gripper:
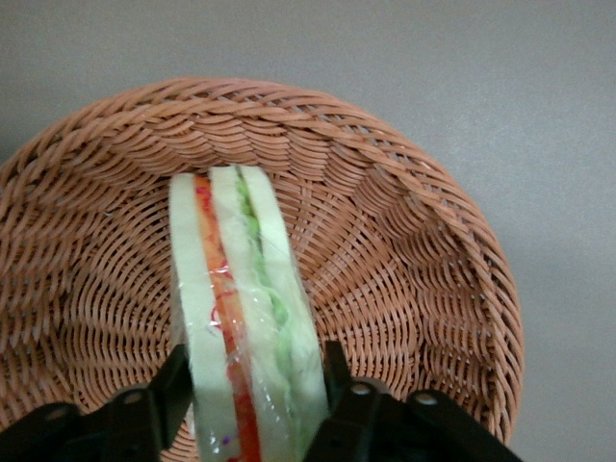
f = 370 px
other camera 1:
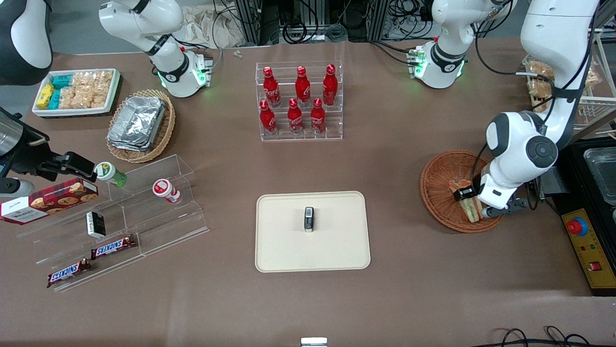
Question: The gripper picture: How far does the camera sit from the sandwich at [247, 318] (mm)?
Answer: 134 millimeters

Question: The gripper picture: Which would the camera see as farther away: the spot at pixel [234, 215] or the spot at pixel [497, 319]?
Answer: the spot at pixel [497, 319]

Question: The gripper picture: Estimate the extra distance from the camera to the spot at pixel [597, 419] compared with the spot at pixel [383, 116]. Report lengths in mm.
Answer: 43 millimeters

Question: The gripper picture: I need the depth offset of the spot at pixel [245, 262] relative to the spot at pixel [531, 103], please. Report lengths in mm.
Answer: -75 millimeters

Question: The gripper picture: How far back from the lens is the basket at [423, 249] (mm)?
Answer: 198 millimeters

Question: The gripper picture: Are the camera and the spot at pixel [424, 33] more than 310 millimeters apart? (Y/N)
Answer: N

